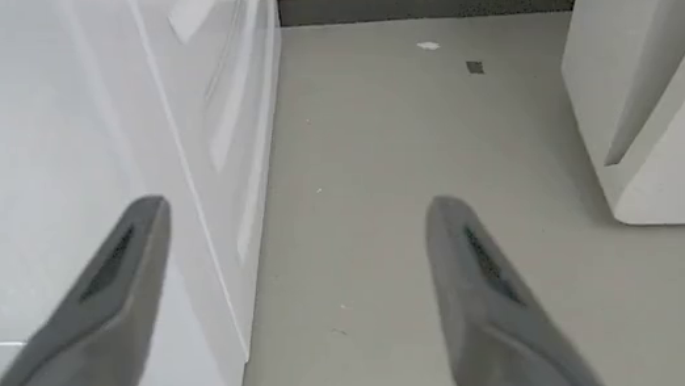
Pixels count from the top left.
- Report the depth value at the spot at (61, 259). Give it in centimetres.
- Approximately 29.9 cm.
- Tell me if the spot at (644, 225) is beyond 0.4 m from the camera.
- Yes.
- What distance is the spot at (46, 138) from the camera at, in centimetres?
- Approximately 23.8 cm.
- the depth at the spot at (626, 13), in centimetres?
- Approximately 49.5 cm.
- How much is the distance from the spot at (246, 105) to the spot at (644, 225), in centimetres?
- Approximately 35.7 cm.
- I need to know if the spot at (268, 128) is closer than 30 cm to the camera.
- No.
